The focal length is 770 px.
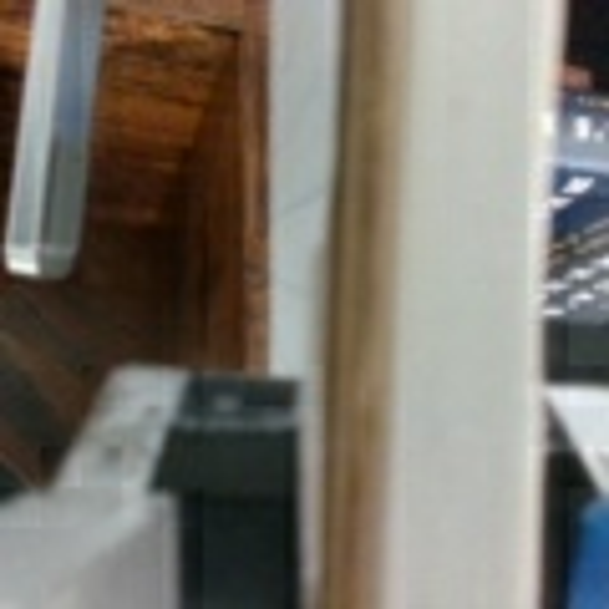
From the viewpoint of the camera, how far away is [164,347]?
1.020 ft

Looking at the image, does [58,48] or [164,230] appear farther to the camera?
[164,230]

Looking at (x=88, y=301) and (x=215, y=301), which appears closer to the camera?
(x=215, y=301)

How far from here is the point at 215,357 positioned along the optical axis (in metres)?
0.228

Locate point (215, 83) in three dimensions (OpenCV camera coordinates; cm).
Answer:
(-3.7, -7.8, 24.7)

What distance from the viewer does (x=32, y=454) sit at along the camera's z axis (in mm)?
321

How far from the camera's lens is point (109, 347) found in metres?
0.340

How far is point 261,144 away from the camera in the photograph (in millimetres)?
210

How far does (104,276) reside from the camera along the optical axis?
347mm

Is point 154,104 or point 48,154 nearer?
point 48,154

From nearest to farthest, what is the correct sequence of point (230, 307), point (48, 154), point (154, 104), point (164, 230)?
point (48, 154) < point (230, 307) < point (154, 104) < point (164, 230)

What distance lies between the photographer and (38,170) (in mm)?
107

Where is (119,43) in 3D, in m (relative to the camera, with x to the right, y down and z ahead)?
(-0.063, -0.085, 0.233)

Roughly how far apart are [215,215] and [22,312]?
0.138m

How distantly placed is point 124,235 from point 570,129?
20.3 centimetres

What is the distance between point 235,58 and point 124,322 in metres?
0.155

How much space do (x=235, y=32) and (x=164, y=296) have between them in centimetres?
12.2

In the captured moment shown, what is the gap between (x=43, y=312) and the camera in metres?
0.335

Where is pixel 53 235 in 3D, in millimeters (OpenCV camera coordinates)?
(-39, -13, 111)

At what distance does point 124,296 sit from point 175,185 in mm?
64

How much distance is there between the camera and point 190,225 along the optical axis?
27.4cm

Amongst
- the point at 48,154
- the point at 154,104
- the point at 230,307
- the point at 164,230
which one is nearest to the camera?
the point at 48,154

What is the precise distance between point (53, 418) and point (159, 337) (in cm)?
5.5
